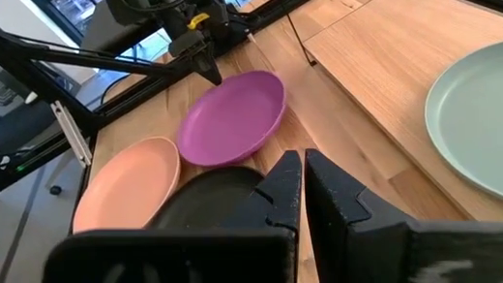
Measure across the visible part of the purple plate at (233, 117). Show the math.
Actual size ≈ 19.3 cm
Edges: (190, 162), (276, 76)
Apparent size = √((276 − 190)² + (162 − 76)²) = 122 px
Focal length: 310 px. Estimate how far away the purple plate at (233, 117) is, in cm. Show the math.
Distance = focal length × actual size ÷ apparent size = 310 × 19.3 ÷ 122 = 49.0 cm
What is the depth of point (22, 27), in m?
2.871
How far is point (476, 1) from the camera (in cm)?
47.1
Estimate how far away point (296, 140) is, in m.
0.444
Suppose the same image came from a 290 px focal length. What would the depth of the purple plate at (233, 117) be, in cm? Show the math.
Distance = focal length × actual size ÷ apparent size = 290 × 19.3 ÷ 122 = 45.9 cm
